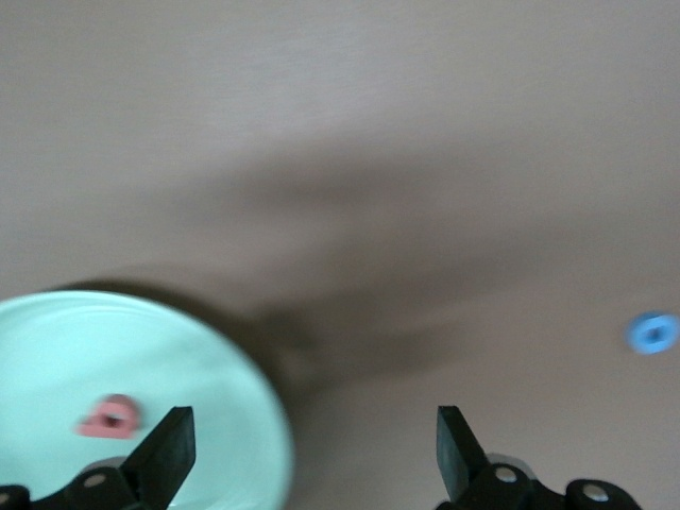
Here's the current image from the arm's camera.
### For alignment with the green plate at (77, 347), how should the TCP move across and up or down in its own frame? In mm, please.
It needs 135 millimeters left and 9 millimeters up.

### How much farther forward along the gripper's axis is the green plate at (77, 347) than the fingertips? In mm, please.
Around 59 millimeters forward.

